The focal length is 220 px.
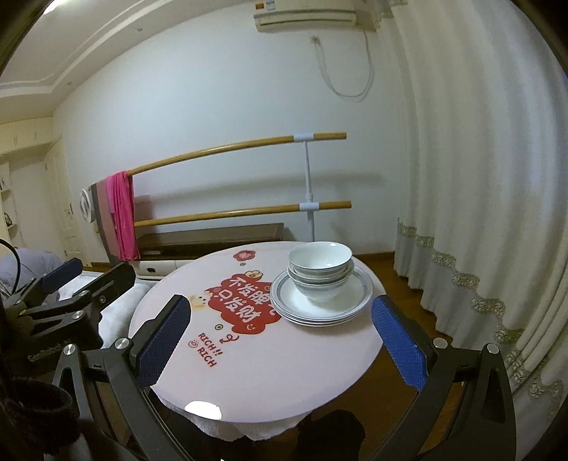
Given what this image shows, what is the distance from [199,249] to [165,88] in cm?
140.5

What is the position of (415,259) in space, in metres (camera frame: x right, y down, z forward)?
(0.861, 0.167, 1.170)

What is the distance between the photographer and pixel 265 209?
1.36 meters

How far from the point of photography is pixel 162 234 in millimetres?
1757

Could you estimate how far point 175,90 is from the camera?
53.70 inches

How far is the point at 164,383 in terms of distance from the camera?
0.24 meters

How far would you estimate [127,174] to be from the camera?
1.40m

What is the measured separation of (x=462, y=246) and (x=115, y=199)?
2285 millimetres

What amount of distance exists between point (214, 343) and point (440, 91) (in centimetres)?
124.5

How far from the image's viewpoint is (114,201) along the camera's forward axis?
1426 mm

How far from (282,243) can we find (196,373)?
18.82 inches

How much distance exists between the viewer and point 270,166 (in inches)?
61.53

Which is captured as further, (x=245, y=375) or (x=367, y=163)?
(x=367, y=163)

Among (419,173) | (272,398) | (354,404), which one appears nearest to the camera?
(272,398)

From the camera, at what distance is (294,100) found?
1.34m

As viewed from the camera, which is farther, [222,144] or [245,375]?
[222,144]

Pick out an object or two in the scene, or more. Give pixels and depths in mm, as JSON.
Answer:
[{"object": "round pink table", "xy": [270, 372], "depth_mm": 269}]

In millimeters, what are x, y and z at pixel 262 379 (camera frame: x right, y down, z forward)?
(-22, 208, 259)
